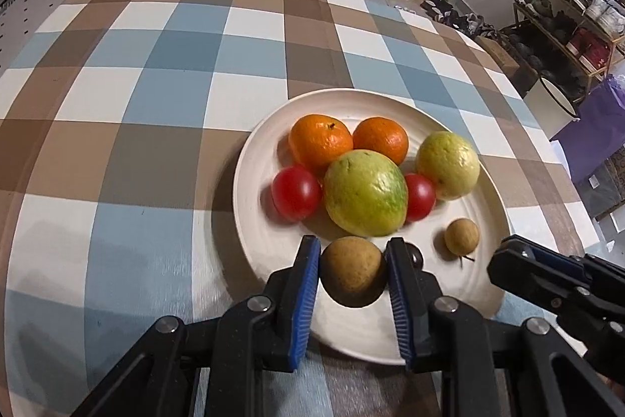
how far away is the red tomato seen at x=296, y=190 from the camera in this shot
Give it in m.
Depth: 0.182 m.

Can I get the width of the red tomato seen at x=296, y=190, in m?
Looks like 0.030 m.

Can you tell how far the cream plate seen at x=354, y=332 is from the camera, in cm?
Roughly 16.1 cm.

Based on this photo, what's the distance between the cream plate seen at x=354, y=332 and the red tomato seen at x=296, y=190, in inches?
Around 3.6 in, point to point.

